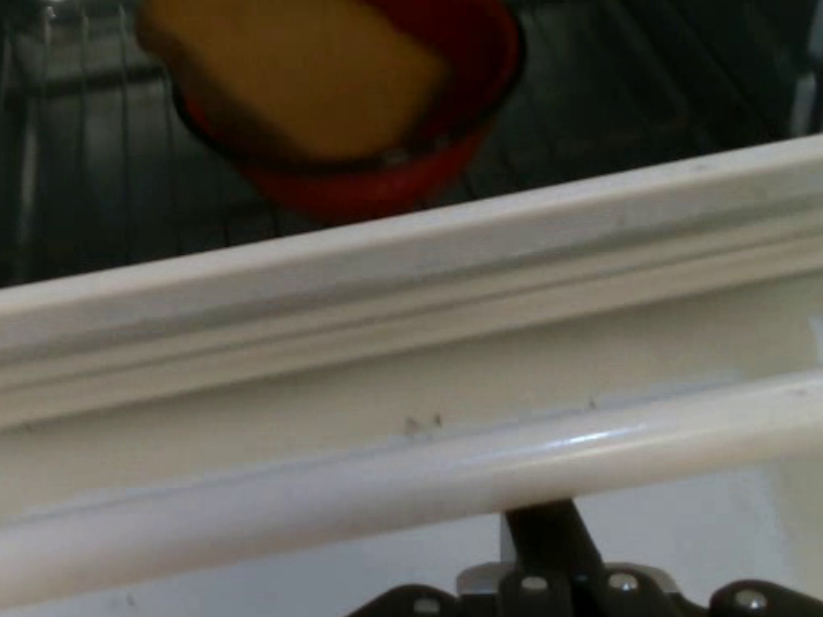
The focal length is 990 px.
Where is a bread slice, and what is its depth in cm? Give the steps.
Pixel: (308, 76)
Edges: (174, 76), (449, 76)
Size in pixels = 449 - 174 = 275 px
True size ~ 13.0 cm
Depth = focal length * true size / size in pixels = 990 * 13.0 / 275 = 46.8 cm
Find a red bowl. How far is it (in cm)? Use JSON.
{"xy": [465, 23], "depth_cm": 46.2}
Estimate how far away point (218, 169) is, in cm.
52.3
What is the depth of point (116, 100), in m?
0.58
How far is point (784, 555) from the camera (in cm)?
38.6
